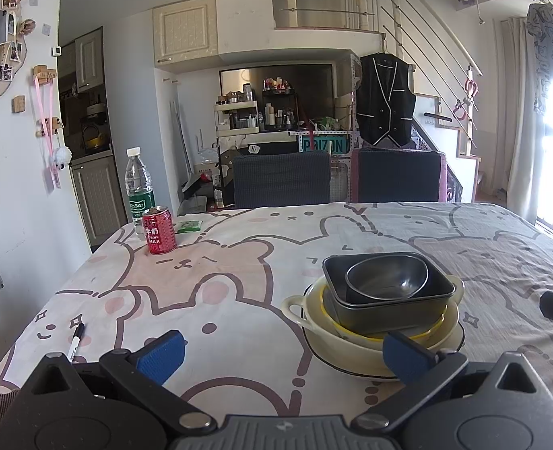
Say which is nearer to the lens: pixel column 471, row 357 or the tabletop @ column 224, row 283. Pixel column 471, row 357, by the look of it.
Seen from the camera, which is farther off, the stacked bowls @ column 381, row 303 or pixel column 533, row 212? Probably pixel column 533, row 212.
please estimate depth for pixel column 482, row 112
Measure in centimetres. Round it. About 248 centimetres from the camera.
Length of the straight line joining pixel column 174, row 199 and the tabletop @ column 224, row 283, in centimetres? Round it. It comes to 206 centimetres.
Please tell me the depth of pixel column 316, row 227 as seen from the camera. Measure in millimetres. Depth: 694 millimetres.
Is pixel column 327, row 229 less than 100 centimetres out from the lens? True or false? True.
